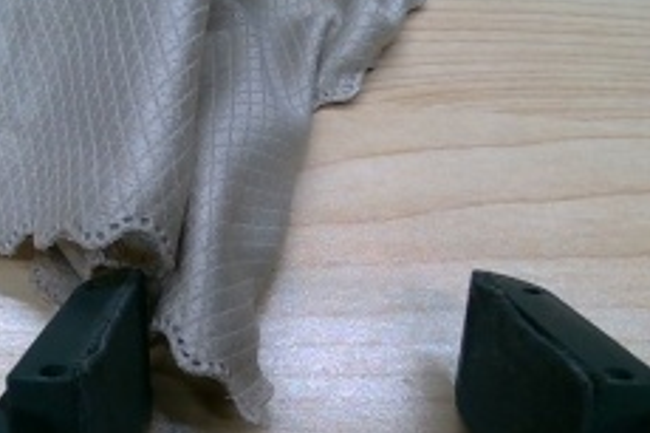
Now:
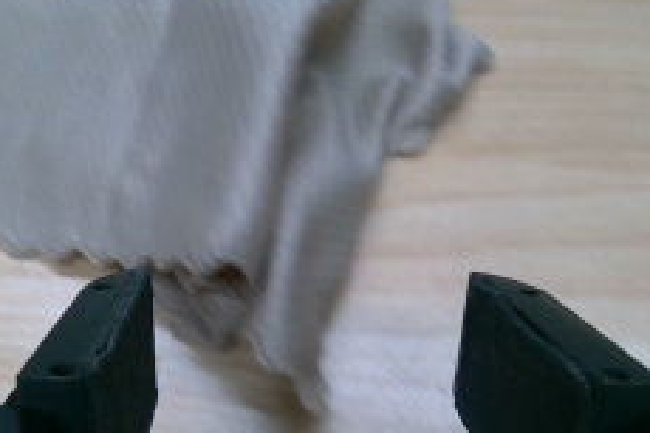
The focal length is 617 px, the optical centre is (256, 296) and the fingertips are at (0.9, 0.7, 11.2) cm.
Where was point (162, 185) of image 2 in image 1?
[42, 141]
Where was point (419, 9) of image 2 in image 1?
out of view
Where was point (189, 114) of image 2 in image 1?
[75, 52]
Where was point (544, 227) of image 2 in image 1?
[499, 182]
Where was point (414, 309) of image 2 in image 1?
[364, 285]
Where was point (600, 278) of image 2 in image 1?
[566, 236]
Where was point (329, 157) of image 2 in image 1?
[253, 101]
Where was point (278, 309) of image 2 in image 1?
[202, 293]
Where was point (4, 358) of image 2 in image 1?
out of view
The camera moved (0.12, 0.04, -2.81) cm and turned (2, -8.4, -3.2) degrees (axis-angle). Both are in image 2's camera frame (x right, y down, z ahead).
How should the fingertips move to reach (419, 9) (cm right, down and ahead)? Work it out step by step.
In image 1: out of view, so can't triangulate
Depth ≈ 19.5 cm
Right of the camera = (x - centre x) × depth / focal length = (419 - 256) × 19.5 / 617 = 5.2 cm
Down from the camera = (y - centre y) × depth / focal length = (9 - 296) × 19.5 / 617 = -9.1 cm
From the fingertips = (right, down, depth) - fingertips = (5.2, -9.1, 19.5) - (0.9, 0.7, 11.2) = (4.3, -9.8, 8.3) cm
Between the fingers? no
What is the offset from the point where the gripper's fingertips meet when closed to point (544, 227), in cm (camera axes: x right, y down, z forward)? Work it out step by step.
In image 1: (499, 182)
Lens distortion: small
Without the rotation = (499, 182) rotated by (-2, 8.4, 3.2) degrees = (615, 214)
Parallax in x = 615 - 544 = 71 px
Pixels from centre = 615 - 256 = 359 px
Depth = (focal length × move right - pixels from centre × move ahead) / parallax = (617 × 0.12 - 359 × (-2.81)) / 71 = (74.04 - (-1008.79)) / 71 = 1082.83 / 71 = 15.3 cm
Right of the camera = (x - centre x) × depth / focal length = (544 - 256) × 15.3 / 617 = 7.1 cm
Down from the camera = (y - centre y) × depth / focal length = (227 - 296) × 15.3 / 617 = -1.7 cm
From the fingertips = (right, down, depth) - fingertips = (7.1, -1.7, 15.3) - (0.9, 0.7, 11.2) = (6.2, -2.4, 4.1) cm
Between the fingers? no
